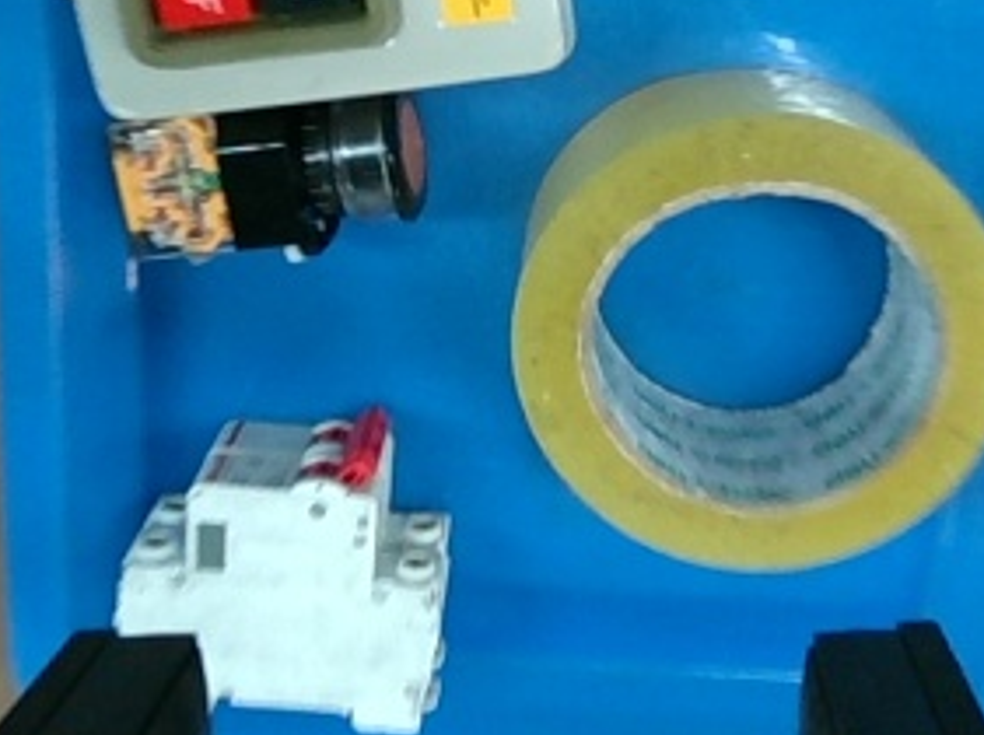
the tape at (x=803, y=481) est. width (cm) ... 11.8
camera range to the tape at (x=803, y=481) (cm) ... 32.2
